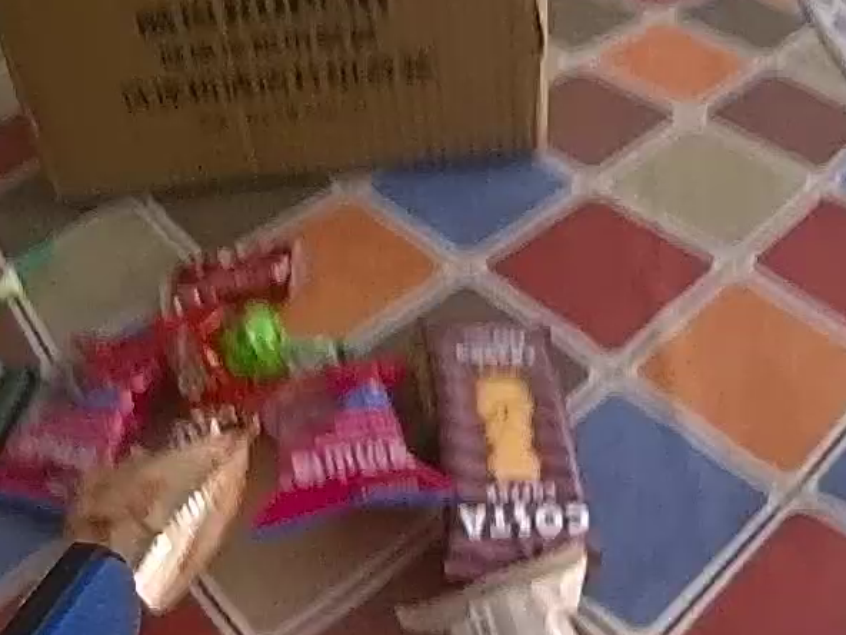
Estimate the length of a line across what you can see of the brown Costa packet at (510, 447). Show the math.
Real size ≈ 4.0 cm
Endpoints: (441, 453), (572, 443)
Apparent size = sqrt((572 - 441)^2 + (453 - 443)^2) = 131 px
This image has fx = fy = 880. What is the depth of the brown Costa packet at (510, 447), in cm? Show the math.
Depth = focal length * real size / apparent size = 880 * 4.0 / 131 = 26.9 cm
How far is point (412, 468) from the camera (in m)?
0.243
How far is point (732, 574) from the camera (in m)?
0.238
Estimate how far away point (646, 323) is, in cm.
31.8
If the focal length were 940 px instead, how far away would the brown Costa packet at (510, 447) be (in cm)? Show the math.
Depth = focal length * real size / apparent size = 940 * 4.0 / 131 = 28.7 cm
